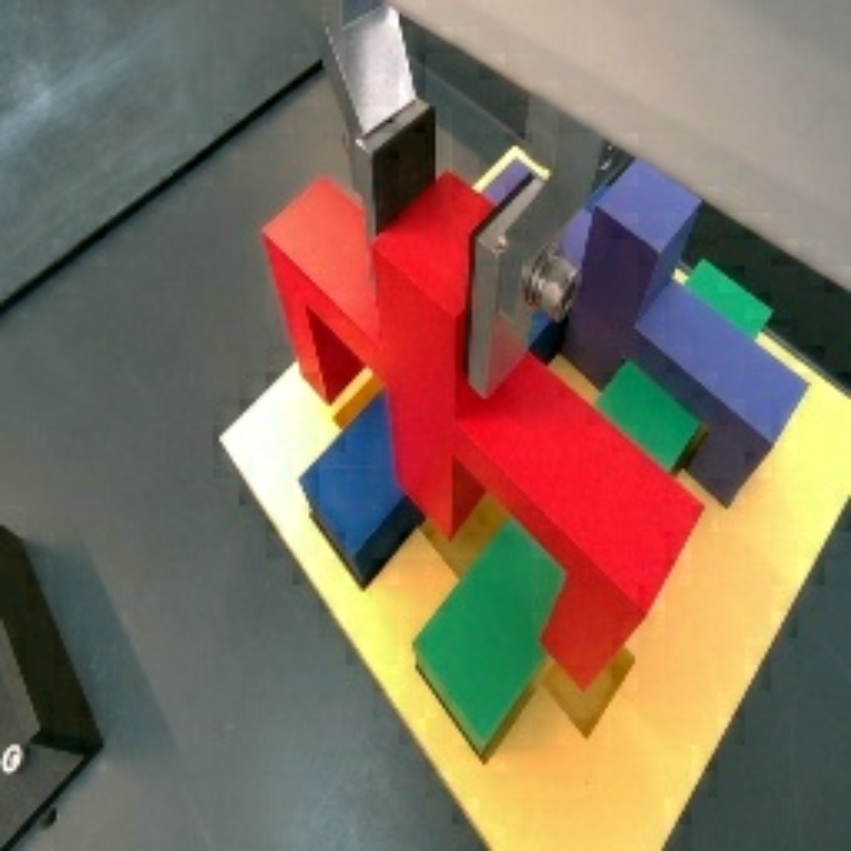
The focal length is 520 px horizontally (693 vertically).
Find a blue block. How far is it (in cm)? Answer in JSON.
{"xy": [354, 493], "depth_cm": 21.7}
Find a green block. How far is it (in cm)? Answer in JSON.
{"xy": [480, 653], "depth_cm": 18.9}
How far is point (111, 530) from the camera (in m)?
0.309
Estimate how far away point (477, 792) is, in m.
0.196
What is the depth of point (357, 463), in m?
0.222
